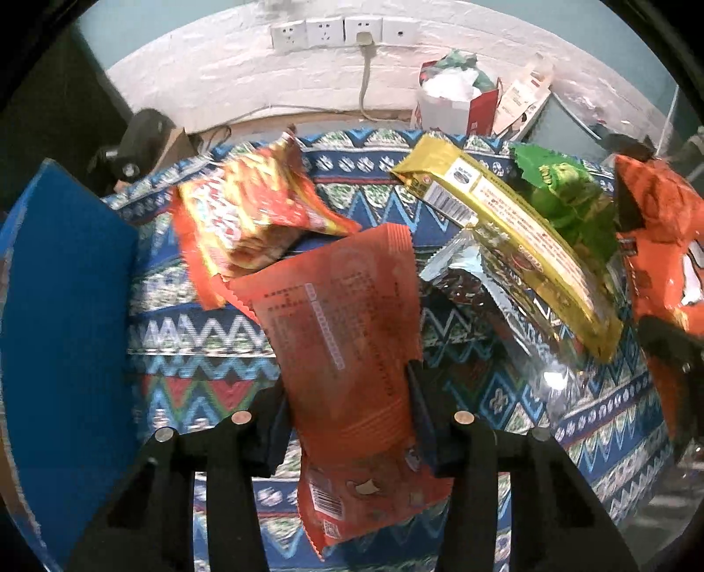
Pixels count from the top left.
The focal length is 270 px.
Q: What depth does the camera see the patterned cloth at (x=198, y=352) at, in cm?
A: 14 cm
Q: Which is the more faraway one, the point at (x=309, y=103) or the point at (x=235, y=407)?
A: the point at (x=309, y=103)
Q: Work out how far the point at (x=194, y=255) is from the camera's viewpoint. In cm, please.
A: 13 cm
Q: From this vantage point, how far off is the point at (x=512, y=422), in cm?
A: 14 cm
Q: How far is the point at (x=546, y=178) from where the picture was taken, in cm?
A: 12 cm
